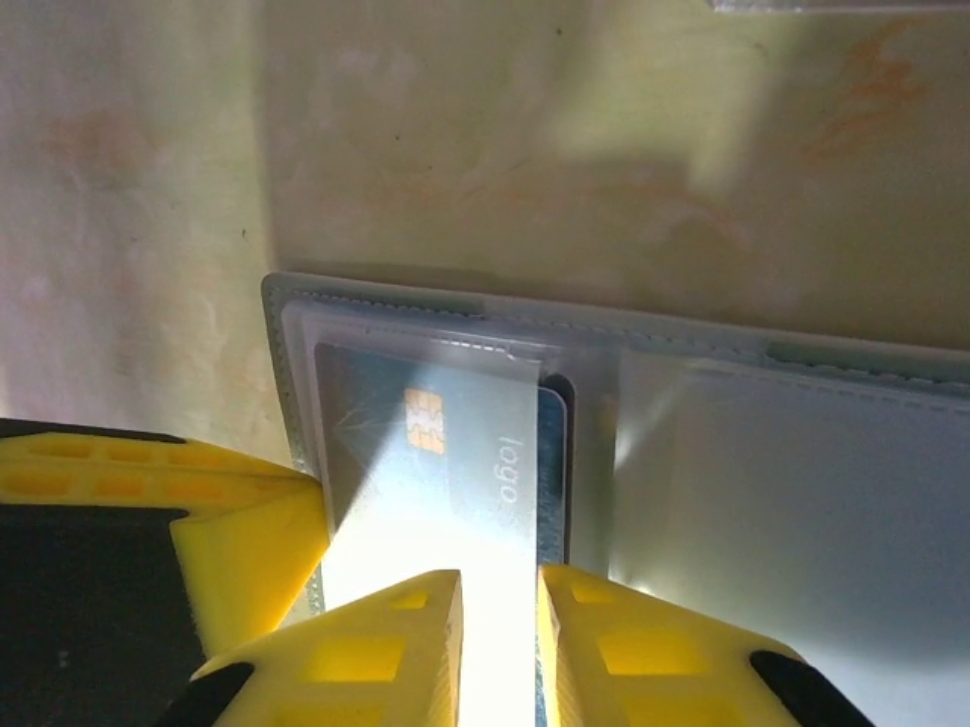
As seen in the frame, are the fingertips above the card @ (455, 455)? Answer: no
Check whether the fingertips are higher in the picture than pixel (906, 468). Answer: no
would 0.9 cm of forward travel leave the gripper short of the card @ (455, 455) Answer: yes
